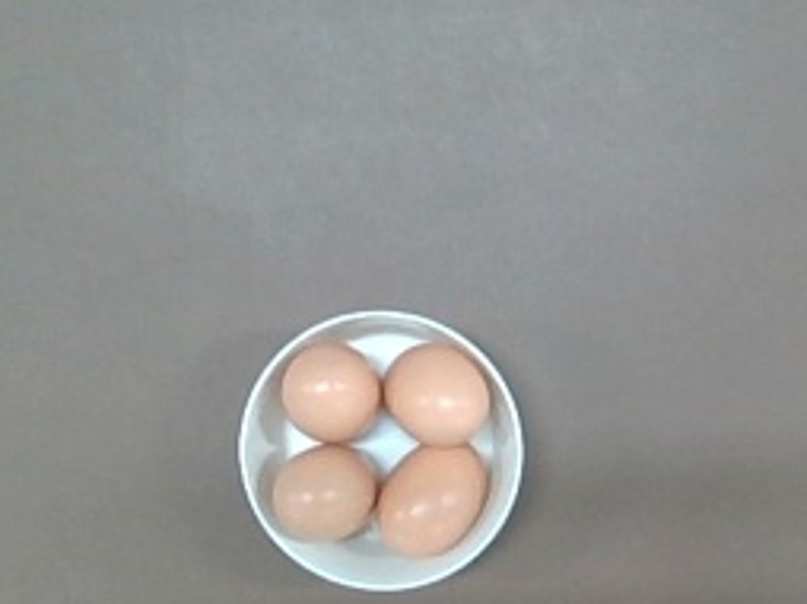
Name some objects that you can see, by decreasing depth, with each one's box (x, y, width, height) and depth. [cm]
white bowl: [238, 312, 286, 279]; 53.5 cm
brown egg: [378, 445, 111, 114]; 51.9 cm
brown egg: [270, 445, 108, 99]; 51.6 cm
brown egg: [384, 343, 105, 102]; 51.1 cm
brown egg: [280, 343, 101, 99]; 50.9 cm

